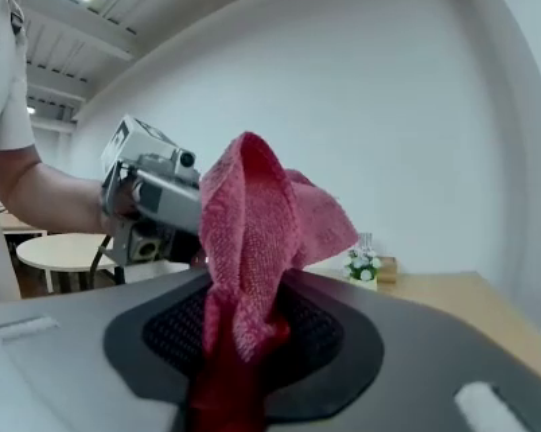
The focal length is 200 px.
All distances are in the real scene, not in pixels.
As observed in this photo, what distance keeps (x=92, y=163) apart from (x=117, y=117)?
2.866 ft

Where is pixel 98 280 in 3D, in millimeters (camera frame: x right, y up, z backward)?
(-2153, -958, -2126)

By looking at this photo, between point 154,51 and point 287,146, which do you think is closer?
point 287,146

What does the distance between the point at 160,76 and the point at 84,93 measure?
214.2 cm

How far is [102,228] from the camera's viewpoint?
202 millimetres

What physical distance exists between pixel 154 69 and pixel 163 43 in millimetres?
288

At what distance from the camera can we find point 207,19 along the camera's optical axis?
43.46 inches

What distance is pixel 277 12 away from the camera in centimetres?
94.5

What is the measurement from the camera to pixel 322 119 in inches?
38.09

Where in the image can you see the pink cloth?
(252, 229)

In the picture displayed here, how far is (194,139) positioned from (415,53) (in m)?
1.486

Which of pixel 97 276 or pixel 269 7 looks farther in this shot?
pixel 97 276

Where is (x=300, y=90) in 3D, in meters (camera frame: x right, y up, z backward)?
(0.185, 0.685, -0.987)

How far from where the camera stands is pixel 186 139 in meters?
1.369

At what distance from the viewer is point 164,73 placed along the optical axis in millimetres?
1419

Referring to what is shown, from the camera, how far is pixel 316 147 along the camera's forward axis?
1001 mm

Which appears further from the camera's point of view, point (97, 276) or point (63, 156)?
point (63, 156)

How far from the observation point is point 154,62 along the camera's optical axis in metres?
1.482
